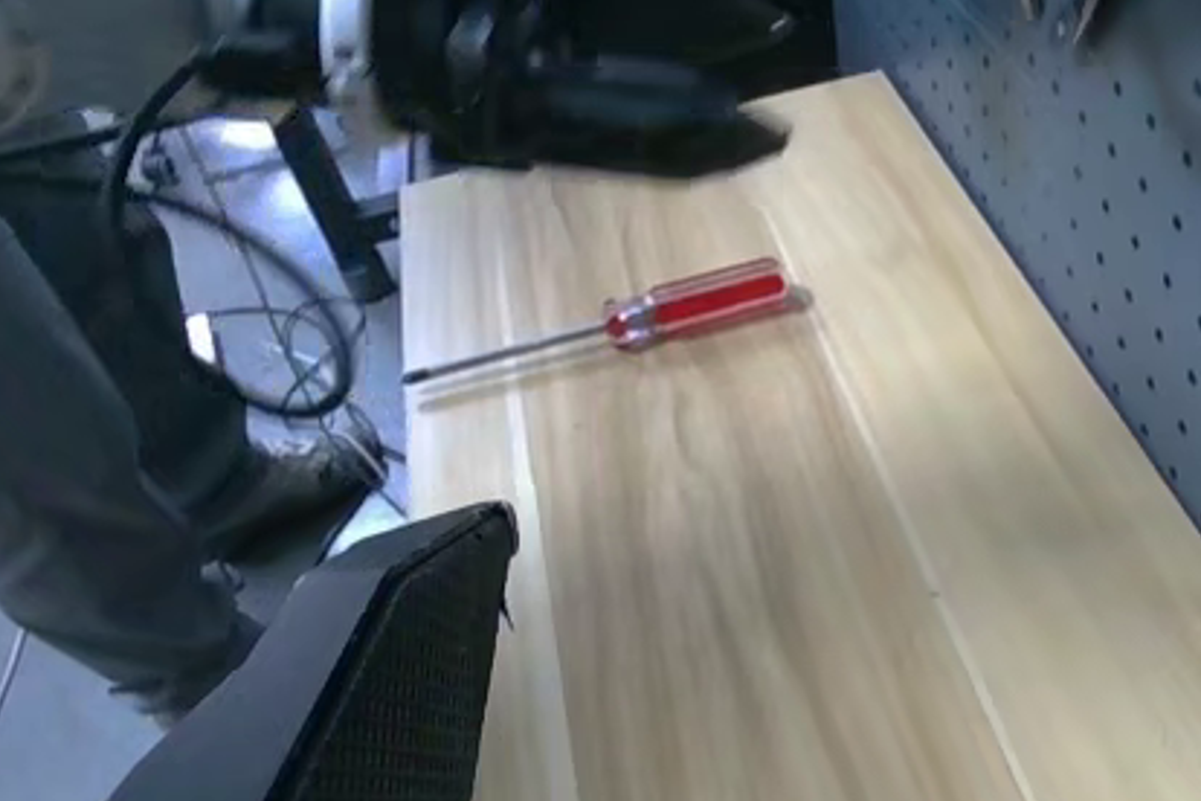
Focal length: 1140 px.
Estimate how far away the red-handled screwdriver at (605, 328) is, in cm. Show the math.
Actual span: about 18.0 cm
Edges: (407, 382), (788, 280)
Apparent span = sqrt((788 - 407)^2 + (382 - 280)^2) = 394 px
Depth = focal length * actual span / apparent span = 1140 * 18.0 / 394 = 52.1 cm
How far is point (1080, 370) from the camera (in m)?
0.46
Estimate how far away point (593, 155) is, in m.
0.29
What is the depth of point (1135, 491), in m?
0.42
